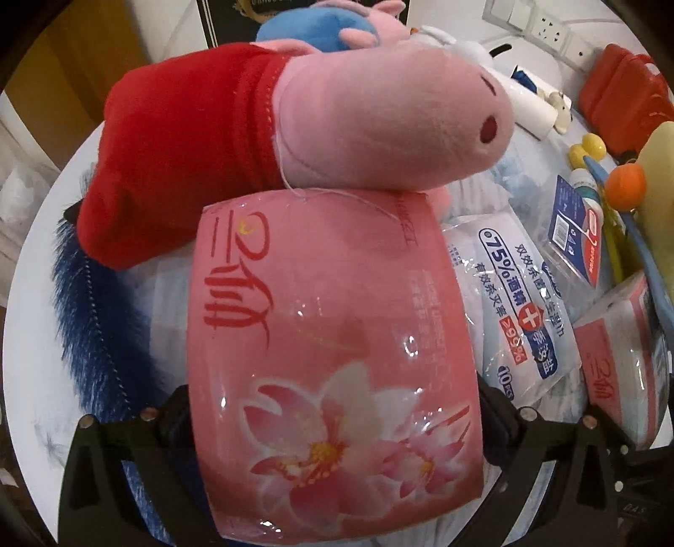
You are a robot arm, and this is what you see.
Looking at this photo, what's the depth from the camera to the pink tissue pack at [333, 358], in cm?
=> 5.6 cm.
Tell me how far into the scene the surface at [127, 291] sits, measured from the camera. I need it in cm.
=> I'd estimate 11.0 cm.
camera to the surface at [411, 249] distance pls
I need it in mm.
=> 65 mm or so.
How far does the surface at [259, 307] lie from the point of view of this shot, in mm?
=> It's about 58 mm away.
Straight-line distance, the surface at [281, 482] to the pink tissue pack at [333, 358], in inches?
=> The distance is about 1.3 in.
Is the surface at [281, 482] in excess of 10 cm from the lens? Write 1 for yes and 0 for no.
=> 0
